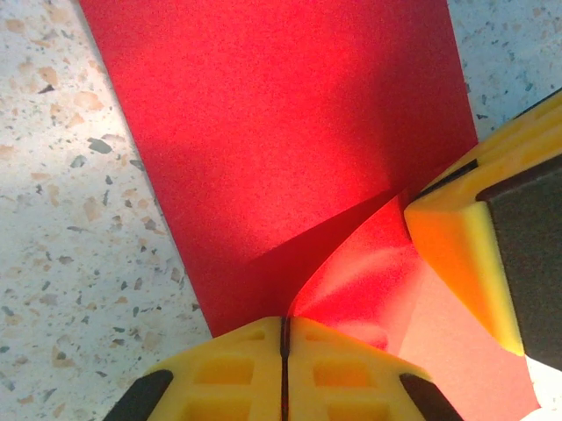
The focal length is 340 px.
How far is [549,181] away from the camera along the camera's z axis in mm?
51

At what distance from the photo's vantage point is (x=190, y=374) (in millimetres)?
61

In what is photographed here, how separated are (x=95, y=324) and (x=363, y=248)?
0.07 m

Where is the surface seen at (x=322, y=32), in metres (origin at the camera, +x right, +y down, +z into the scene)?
(0.011, -0.047, 0.090)

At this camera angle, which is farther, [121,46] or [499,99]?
[499,99]

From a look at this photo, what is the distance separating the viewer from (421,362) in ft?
0.36

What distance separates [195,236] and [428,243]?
0.06 metres

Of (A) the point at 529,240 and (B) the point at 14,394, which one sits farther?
(B) the point at 14,394

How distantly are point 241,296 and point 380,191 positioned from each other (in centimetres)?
4.9

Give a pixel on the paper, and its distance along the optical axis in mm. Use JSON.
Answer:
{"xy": [272, 132], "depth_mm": 89}

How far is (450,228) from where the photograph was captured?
0.07m

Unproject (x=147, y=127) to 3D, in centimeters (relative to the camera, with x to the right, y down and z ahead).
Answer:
(-3.2, -2.0, 8.2)

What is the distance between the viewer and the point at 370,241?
9.7 centimetres

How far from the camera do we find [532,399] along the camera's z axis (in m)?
0.12

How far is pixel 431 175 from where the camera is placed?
0.10 metres

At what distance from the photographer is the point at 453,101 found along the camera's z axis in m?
0.10

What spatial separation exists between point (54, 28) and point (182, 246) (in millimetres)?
57
